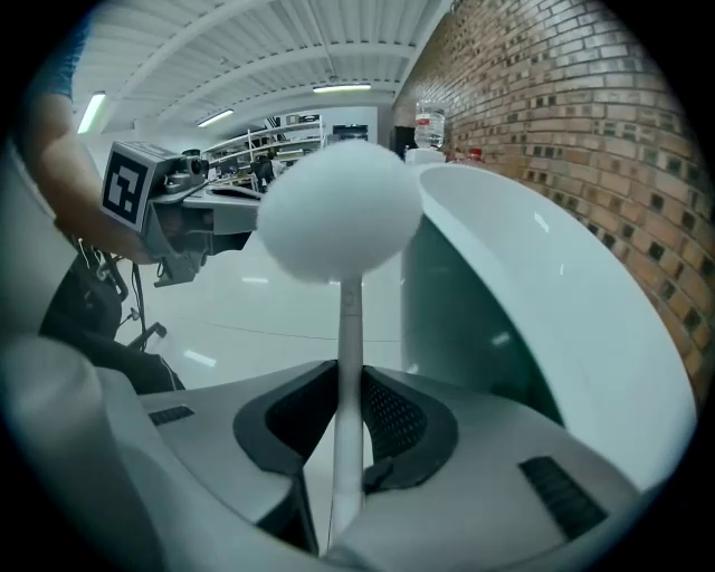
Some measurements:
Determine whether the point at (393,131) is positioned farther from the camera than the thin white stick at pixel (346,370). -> Yes
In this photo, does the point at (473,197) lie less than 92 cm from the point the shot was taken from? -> Yes
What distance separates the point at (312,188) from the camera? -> About 0.092 m
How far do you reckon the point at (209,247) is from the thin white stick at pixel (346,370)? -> About 0.229 m
